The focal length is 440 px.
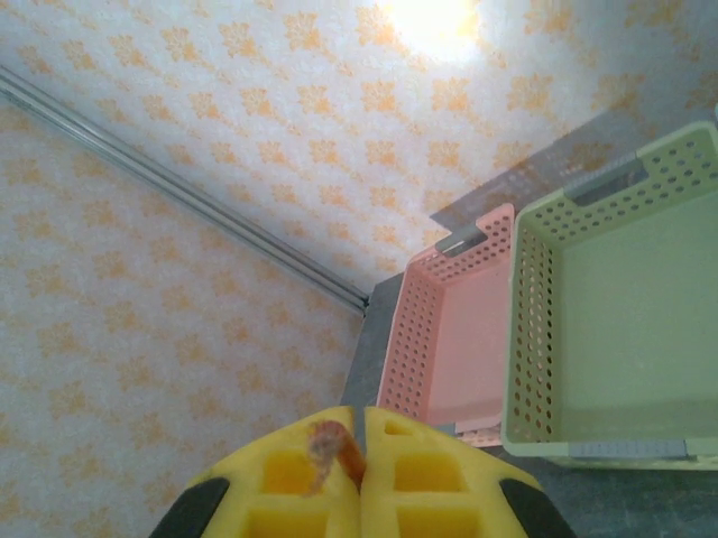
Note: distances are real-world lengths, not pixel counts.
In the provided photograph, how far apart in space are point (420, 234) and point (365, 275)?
0.655 ft

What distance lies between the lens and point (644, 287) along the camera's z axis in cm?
44.2

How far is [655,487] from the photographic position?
350 millimetres

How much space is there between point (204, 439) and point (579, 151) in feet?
2.369

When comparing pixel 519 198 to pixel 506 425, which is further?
pixel 519 198

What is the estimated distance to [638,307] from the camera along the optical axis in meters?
0.435

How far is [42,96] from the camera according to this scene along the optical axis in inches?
28.79

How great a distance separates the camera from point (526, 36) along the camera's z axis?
472 mm

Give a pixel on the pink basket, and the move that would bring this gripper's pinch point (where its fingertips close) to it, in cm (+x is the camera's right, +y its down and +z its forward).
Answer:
[448,336], offset (12.6, 7.2, 56.2)

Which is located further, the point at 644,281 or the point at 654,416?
the point at 644,281

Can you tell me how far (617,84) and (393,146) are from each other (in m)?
0.288

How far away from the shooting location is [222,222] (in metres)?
0.860

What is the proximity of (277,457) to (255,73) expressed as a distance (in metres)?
0.625

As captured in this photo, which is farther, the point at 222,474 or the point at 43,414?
the point at 43,414

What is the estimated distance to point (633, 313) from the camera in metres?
0.438

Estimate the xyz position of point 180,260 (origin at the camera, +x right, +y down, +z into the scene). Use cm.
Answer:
(-33.9, -0.9, 80.9)

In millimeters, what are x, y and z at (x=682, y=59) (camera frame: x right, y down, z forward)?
(329, -212, 449)

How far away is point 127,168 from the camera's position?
0.794 metres
